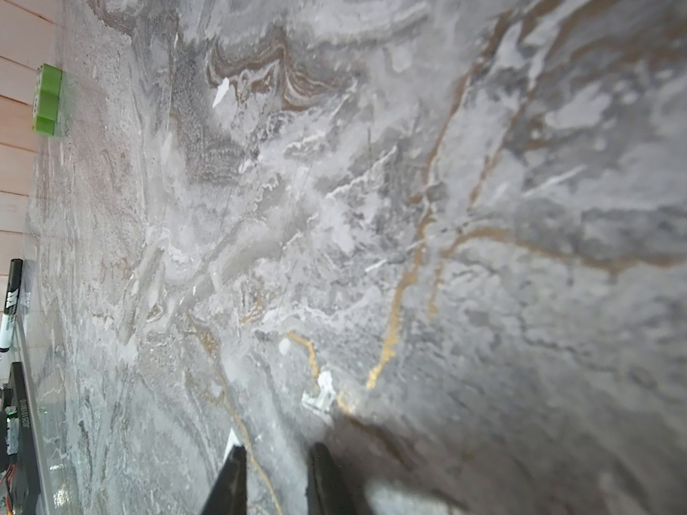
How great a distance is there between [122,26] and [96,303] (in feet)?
0.612

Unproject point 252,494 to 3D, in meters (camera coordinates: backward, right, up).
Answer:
(-0.113, -0.031, -0.074)

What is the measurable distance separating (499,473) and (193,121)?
16.3 centimetres

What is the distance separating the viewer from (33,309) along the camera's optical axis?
1.225 ft

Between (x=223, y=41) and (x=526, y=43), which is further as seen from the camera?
(x=223, y=41)

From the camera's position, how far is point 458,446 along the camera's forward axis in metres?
0.078

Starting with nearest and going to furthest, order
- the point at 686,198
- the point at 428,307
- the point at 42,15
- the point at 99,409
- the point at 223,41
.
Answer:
1. the point at 686,198
2. the point at 428,307
3. the point at 223,41
4. the point at 99,409
5. the point at 42,15

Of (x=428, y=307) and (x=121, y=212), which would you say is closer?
(x=428, y=307)

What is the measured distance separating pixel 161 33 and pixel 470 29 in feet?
0.594

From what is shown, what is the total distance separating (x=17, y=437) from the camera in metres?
0.334

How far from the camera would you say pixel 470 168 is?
81mm

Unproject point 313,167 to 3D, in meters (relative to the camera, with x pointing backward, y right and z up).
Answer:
(-0.109, -0.010, 0.026)

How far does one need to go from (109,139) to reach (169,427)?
0.197 m

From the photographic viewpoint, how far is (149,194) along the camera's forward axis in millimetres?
182

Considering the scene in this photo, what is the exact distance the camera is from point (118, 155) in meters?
0.219

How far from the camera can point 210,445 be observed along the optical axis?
0.426 ft

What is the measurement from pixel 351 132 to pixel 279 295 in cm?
5.1

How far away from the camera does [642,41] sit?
0.220 feet

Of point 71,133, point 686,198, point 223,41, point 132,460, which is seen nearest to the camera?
point 686,198

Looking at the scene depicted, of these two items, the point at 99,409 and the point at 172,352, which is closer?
the point at 172,352

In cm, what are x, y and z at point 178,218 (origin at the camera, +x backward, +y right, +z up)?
(-15.9, -8.0, 1.8)

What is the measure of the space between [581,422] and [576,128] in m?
0.047

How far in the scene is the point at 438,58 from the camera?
0.087 metres
